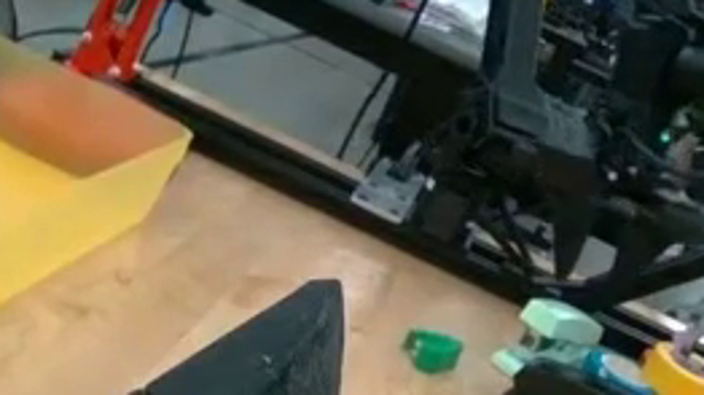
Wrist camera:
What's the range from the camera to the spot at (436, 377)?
58.0 centimetres

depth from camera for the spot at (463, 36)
112.6 centimetres

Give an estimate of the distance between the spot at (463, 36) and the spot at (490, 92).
40.5 centimetres

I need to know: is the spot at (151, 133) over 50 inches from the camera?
no

